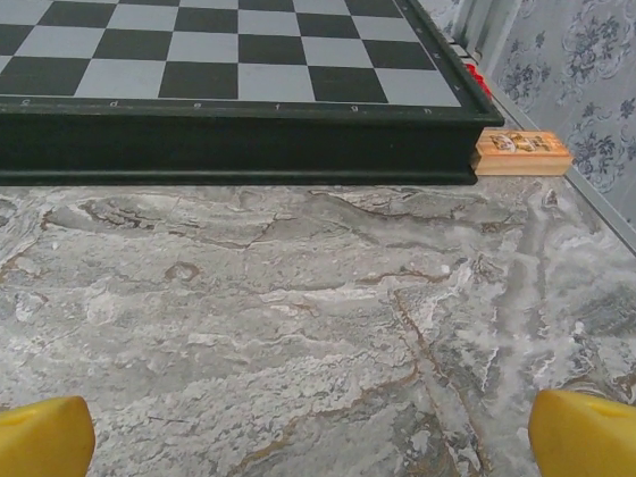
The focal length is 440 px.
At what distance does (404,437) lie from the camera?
158 mm

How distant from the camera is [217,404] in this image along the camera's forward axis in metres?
0.159

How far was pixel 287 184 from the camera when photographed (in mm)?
245

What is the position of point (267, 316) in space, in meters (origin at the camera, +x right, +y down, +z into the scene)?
(-0.021, 0.033, 0.187)

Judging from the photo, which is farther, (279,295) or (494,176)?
(494,176)

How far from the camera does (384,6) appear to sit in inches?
13.38

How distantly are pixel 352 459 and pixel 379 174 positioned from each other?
0.502 feet

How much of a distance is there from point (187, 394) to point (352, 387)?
62 millimetres

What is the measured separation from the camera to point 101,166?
0.738 ft

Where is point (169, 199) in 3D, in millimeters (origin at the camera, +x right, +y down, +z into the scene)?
(-77, -20, 229)

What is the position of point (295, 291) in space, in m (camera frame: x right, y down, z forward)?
(-0.010, 0.024, 0.197)

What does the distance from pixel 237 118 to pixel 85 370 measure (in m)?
0.131

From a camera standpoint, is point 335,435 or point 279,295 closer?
point 335,435

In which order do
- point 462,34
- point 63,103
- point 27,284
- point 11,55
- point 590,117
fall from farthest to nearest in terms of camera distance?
point 462,34
point 590,117
point 11,55
point 63,103
point 27,284

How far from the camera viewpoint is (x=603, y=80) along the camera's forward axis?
13.69 inches

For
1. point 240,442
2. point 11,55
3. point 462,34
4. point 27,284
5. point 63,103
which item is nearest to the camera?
point 240,442

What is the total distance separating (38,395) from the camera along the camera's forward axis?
15.3 cm

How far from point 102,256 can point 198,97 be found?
0.301ft

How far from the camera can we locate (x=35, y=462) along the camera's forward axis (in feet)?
0.245

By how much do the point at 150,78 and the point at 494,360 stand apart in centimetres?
21.6

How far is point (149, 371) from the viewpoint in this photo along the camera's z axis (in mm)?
164

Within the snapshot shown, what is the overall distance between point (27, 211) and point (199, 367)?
123 mm

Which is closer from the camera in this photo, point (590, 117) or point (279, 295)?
point (279, 295)
